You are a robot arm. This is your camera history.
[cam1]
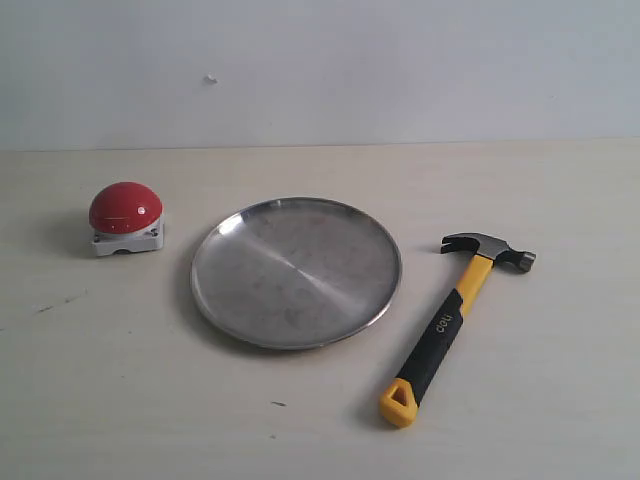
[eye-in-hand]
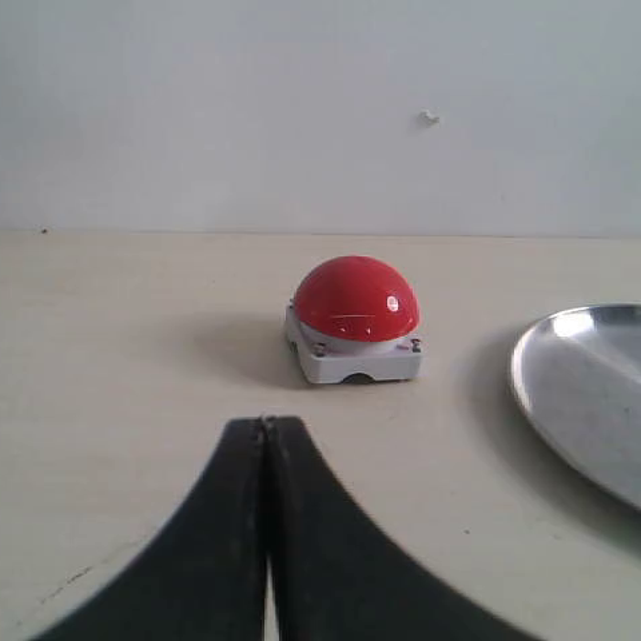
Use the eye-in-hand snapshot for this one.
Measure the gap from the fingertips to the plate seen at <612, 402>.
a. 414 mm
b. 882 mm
a
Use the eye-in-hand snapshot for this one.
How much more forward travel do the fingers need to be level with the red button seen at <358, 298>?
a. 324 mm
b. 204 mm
a
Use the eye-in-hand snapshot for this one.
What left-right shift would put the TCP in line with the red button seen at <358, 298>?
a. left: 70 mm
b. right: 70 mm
b
